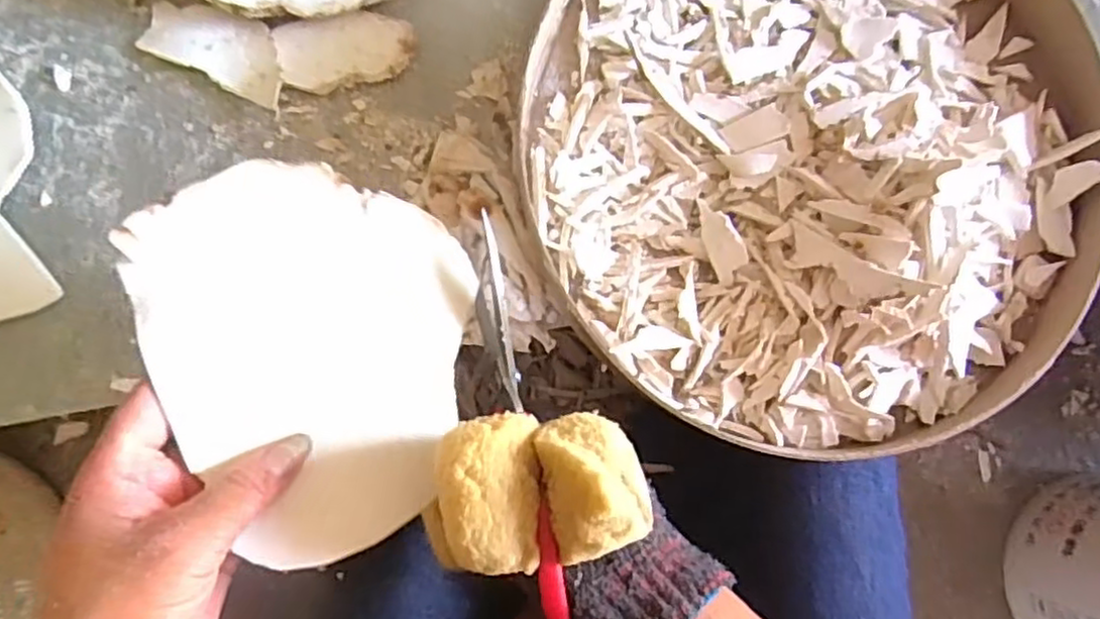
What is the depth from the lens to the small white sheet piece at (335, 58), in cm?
37.8
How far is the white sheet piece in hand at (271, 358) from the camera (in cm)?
29.8
